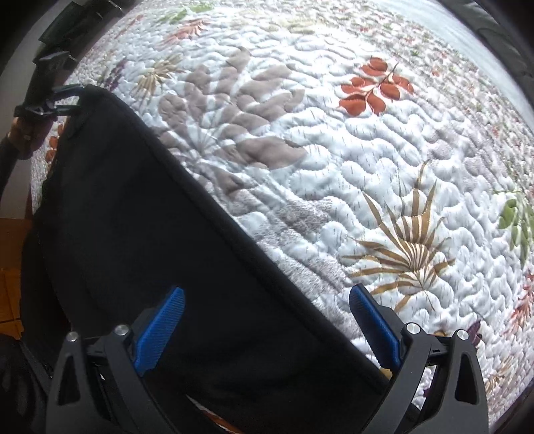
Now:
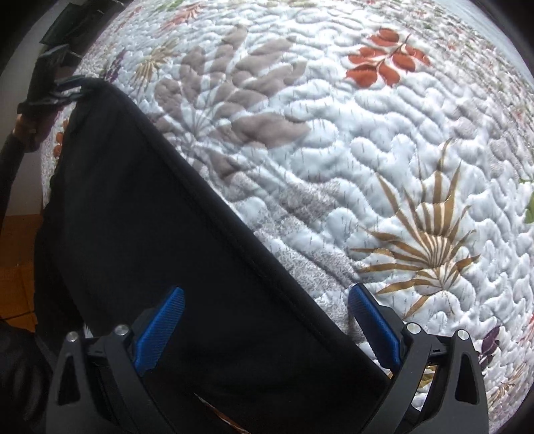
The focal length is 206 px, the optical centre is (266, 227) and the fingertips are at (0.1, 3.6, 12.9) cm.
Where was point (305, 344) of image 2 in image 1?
[305, 343]
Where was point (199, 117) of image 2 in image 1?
[204, 135]
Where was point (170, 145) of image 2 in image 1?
[174, 159]
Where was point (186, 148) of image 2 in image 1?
[191, 164]
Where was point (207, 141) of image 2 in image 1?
[212, 159]
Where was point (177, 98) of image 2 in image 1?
[182, 115]
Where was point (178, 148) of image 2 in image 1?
[183, 164]
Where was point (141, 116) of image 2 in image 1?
[144, 128]
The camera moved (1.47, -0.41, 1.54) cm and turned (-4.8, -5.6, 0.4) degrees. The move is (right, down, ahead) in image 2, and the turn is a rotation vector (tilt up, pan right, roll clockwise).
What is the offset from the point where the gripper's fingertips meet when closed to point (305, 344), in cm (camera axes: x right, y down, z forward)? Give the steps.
In image 1: (305, 343)
Lens distortion: large, but it mostly cancels out here
Corrected for the turn = (305, 343) rotated by (4.8, 5.6, -0.4) degrees = (325, 323)
Parallax in y = 323 − 344 = -21 px
Pixels from centre = 323 − 227 = 96 px
Depth = (focal length × move down − pixels from centre × move ahead) ÷ parallax = (206 × (-0.41) − 96 × 1.54) ÷ (-21) = (-84.46 − 147.84) ÷ (-21) = -232.3 ÷ (-21) = 11.1 cm
Right of the camera ≈ 2.4 cm
Down from the camera ≈ 7.2 cm
Offset = (right, down, depth) − fingertips = (2.4, 7.2, 11.1) − (0.1, 3.6, 12.9) = (2.3, 3.6, -1.8) cm
Is that point where the fingertips would close? no
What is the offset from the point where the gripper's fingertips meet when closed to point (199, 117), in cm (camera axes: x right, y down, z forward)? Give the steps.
In image 1: (204, 135)
Lens distortion: too large to triangulate
Depth ≈ 13.7 cm
Right of the camera ≈ -5.3 cm
Down from the camera ≈ -8.6 cm
Offset = (right, down, depth) − fingertips = (-5.3, -8.6, 13.7) − (0.1, 3.6, 12.9) = (-5.4, -12.2, 0.8) cm
Is that point where the fingertips would close? no
